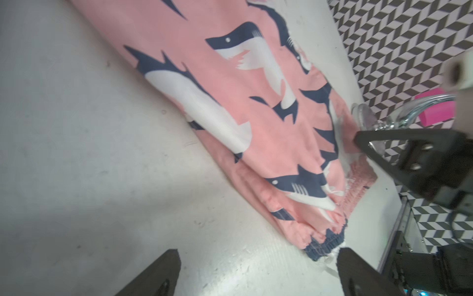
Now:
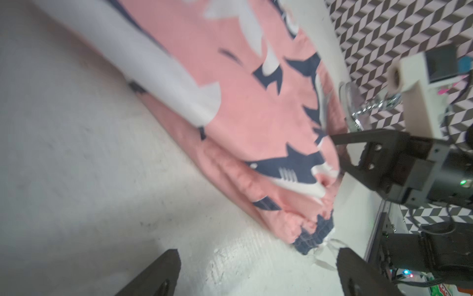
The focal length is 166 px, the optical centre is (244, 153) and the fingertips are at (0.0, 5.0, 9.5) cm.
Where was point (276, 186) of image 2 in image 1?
[291, 200]
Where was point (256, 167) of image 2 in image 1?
[276, 184]
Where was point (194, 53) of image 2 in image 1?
[234, 103]
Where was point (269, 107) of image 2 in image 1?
[286, 136]
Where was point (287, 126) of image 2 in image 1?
[299, 150]
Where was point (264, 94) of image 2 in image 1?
[282, 125]
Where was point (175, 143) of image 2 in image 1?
[216, 164]
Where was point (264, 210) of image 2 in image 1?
[280, 219]
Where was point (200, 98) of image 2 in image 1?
[239, 133]
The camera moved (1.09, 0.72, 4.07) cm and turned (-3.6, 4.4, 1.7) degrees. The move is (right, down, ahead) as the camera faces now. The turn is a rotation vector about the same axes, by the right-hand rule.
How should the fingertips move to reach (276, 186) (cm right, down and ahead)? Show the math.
In image 1: (291, 200)
Lens distortion: small
Corrected for the turn = (291, 200) rotated by (3.6, -4.4, -1.7) degrees = (278, 187)
Disparity in x = 278 - 276 = 2 px, too small to triangulate
Depth: about 13.8 cm
Right of the camera: about 2.7 cm
Down from the camera: about 2.5 cm
Offset = (right, down, depth) - fingertips = (2.7, 2.5, 13.8) - (0.0, 5.0, 9.5) = (2.7, -2.5, 4.3) cm
Between the fingers? no
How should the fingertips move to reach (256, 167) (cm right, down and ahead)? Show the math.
In image 1: (276, 184)
Lens distortion: small
Corrected for the turn = (276, 184) rotated by (3.6, -4.4, -1.7) degrees = (263, 172)
Disparity in x = 263 - 256 = 7 px, too small to triangulate
Depth: about 11.2 cm
Right of the camera = (x - centre x) * depth / focal length = (256 - 244) * 11.2 / 166 = 0.8 cm
Down from the camera = (y - centre y) * depth / focal length = (167 - 153) * 11.2 / 166 = 0.9 cm
Offset = (right, down, depth) - fingertips = (0.8, 0.9, 11.2) - (0.0, 5.0, 9.5) = (0.8, -4.1, 1.7) cm
Between the fingers? no
